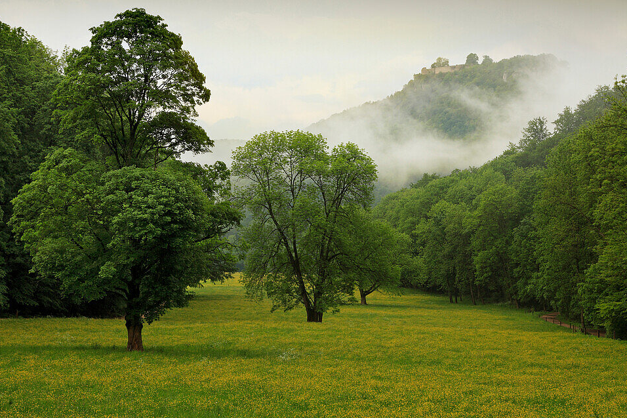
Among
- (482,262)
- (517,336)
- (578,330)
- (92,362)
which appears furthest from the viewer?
(482,262)

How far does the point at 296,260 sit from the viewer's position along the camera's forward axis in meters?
40.8

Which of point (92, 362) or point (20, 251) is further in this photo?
point (20, 251)

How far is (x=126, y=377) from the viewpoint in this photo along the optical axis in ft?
55.4

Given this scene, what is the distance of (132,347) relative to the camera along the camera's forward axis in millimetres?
23249

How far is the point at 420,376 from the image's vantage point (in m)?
19.7

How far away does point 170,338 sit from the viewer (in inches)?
1175

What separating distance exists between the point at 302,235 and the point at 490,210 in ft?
161

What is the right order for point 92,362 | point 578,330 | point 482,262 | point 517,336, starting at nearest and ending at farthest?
1. point 92,362
2. point 517,336
3. point 578,330
4. point 482,262

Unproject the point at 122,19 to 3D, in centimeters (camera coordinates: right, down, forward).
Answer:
(-1081, -1074, 2305)

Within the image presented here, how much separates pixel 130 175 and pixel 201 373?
10214 millimetres

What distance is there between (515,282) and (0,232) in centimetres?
7270

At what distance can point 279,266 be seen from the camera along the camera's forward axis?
1608 inches

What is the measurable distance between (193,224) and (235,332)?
17.3 m

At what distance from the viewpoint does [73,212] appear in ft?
69.1

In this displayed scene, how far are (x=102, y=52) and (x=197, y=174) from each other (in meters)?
8.66

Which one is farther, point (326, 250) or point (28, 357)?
point (326, 250)

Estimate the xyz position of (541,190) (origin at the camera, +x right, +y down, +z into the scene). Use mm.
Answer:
(27284, -2228, 51005)

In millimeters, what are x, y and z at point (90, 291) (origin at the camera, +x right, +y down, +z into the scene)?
(-11328, 4163, 20960)

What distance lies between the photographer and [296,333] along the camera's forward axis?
3383 cm

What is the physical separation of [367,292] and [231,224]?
51.4 metres

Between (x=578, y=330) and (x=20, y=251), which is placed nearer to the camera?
(x=20, y=251)

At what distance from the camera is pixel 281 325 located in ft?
129
